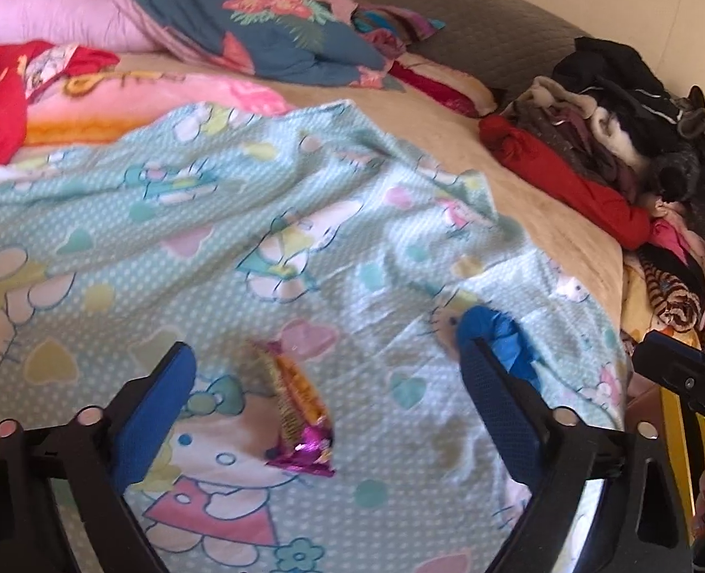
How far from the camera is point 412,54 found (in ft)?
4.126

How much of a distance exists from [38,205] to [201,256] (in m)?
0.149

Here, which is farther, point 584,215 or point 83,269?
point 584,215

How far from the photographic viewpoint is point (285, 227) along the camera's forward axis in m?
0.231

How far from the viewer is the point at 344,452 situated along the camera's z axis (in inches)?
6.44

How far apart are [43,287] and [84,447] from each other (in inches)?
6.50

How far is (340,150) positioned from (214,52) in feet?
1.463

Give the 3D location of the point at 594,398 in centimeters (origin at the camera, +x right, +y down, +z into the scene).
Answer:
(22.6, 10.9, 24.4)

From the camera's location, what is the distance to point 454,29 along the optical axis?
3.819 feet

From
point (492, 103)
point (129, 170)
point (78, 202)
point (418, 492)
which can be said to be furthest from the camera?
point (492, 103)

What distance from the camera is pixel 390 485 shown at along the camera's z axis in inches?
6.17

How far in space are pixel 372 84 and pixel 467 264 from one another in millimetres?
728

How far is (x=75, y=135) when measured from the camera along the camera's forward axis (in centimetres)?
23.0

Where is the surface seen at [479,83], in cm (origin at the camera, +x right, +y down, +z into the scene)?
(54.2, -80.9, 114.4)

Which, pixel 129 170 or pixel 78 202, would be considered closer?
pixel 78 202

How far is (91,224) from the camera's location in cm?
18.6

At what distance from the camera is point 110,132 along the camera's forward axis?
24.2 cm

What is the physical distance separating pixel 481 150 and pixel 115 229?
76.8 cm

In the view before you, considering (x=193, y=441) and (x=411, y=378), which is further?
(x=411, y=378)

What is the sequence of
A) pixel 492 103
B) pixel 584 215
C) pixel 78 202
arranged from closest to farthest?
pixel 78 202
pixel 584 215
pixel 492 103

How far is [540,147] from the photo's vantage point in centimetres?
66.2

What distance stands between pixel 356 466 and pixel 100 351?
0.147 m

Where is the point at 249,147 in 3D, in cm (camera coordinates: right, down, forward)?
(-9.1, -12.4, 27.6)
